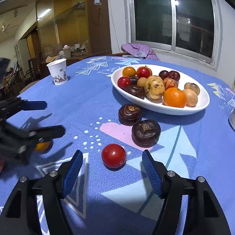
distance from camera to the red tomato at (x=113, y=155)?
12.1 cm
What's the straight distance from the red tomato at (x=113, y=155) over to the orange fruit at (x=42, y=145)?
11.3 cm
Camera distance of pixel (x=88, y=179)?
12.2 cm
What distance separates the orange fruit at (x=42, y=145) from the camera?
14.0 cm
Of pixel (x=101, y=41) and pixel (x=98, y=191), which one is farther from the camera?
pixel (x=101, y=41)
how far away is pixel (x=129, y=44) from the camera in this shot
99.4 cm
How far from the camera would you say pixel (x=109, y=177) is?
12.4 cm
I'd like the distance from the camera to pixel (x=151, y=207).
9.1 cm
